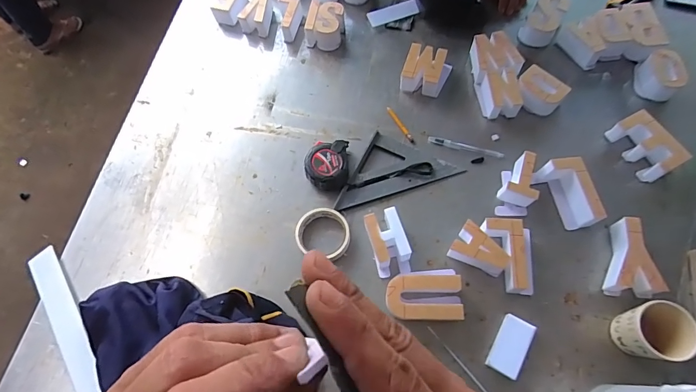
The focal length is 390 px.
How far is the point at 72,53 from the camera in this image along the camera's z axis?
2033 millimetres

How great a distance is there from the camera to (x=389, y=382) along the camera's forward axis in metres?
0.141

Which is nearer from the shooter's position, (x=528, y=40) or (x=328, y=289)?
(x=328, y=289)

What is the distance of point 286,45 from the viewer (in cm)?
88.3

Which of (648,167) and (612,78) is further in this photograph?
(612,78)

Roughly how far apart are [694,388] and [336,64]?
76.1 centimetres

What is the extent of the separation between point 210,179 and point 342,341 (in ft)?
2.194

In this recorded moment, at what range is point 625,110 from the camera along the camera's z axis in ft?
2.553

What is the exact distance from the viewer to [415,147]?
74.5 cm

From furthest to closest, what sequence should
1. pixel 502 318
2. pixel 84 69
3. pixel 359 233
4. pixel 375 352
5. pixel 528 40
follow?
pixel 84 69
pixel 528 40
pixel 359 233
pixel 502 318
pixel 375 352

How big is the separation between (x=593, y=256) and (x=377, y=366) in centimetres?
66.6

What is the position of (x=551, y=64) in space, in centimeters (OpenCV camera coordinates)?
(44.1, -28.5, 85.3)

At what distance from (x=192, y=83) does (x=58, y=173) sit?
133.2cm

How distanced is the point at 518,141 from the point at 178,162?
656 mm

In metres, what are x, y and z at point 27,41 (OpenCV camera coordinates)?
(-1.671, -0.806, 2.055)

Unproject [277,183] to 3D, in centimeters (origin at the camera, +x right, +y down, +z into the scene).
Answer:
(-13.1, -2.3, 73.6)

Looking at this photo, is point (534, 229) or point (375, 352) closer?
point (375, 352)

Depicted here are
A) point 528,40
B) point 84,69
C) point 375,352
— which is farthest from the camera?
point 84,69

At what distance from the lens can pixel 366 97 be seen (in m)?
0.805

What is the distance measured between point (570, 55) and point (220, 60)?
743mm

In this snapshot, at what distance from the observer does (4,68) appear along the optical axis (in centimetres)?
203.6

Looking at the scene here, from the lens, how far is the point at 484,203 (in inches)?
27.68

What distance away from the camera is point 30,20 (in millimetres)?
1982
